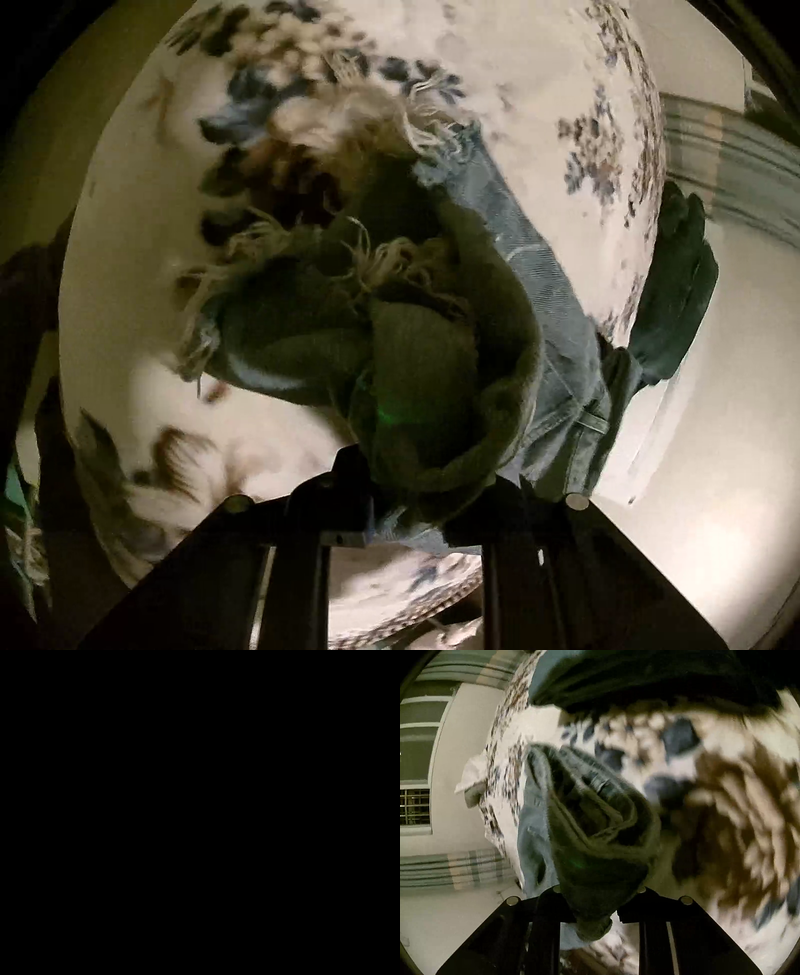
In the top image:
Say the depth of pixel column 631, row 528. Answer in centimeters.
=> ~116 cm.
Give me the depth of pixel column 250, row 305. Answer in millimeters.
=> ~102 mm.
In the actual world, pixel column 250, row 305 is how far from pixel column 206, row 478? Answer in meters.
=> ~0.10 m.
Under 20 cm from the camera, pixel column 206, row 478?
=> Yes.
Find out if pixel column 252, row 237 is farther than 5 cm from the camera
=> Yes.
